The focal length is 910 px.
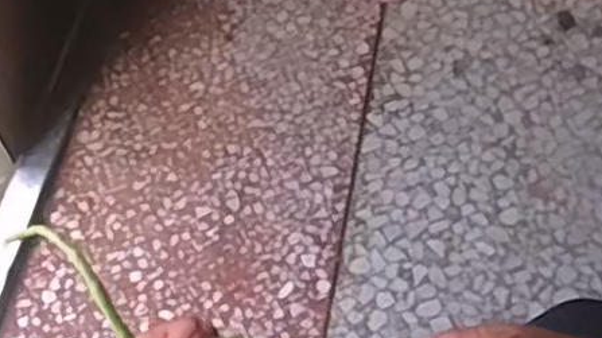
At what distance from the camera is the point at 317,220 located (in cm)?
99.7

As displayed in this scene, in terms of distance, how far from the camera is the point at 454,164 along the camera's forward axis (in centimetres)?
102.4

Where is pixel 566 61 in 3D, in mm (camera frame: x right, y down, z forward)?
(319, -129, 1089)

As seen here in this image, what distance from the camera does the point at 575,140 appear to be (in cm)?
103.2

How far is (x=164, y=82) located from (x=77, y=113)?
0.110 meters

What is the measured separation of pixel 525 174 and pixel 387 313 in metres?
0.228

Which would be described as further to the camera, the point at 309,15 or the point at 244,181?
the point at 309,15

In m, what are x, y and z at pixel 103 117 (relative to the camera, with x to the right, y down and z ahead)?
(-0.235, -0.061, 1.082)

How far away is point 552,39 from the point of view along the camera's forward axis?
1108 mm

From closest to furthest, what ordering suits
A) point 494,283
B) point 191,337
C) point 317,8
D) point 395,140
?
1. point 191,337
2. point 494,283
3. point 395,140
4. point 317,8

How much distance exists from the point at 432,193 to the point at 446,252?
2.86 inches

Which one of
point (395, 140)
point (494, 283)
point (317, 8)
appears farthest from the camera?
point (317, 8)

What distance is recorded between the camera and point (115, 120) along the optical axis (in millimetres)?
1081

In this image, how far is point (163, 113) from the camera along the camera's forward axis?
108.3cm

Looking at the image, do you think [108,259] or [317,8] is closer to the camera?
[108,259]

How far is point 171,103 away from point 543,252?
0.461 meters

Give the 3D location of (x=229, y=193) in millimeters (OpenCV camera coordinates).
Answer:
(-80, 27, 1021)

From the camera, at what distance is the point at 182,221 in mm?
1008

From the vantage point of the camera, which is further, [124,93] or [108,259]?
[124,93]

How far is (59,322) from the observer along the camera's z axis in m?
0.958

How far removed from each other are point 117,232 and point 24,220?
108 millimetres

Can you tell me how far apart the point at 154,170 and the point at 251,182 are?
115 mm

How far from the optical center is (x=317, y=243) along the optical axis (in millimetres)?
985
